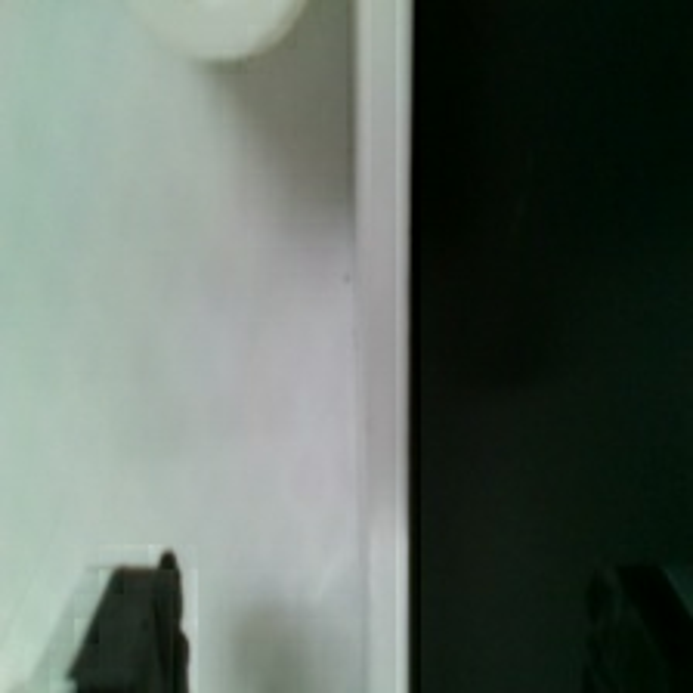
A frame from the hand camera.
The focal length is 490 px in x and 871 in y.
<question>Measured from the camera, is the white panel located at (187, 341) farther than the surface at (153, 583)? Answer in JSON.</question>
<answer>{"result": true}</answer>
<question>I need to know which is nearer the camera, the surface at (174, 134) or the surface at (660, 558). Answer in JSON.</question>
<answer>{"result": "surface at (174, 134)"}</answer>
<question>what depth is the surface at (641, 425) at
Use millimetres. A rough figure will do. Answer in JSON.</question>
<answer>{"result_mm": 107}</answer>
